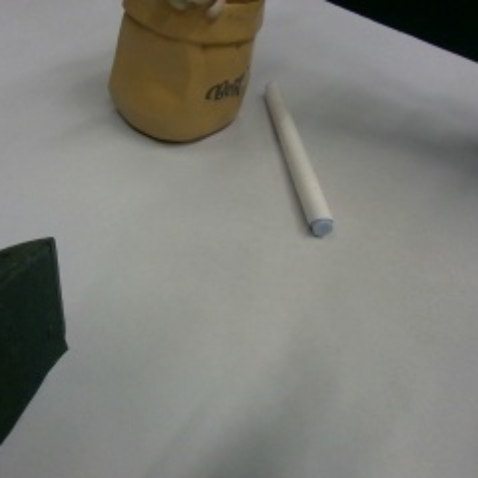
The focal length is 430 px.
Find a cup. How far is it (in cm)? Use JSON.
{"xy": [184, 68], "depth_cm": 22.1}
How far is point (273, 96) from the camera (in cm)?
29.8
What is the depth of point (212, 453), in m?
0.139
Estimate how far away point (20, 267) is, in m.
0.071
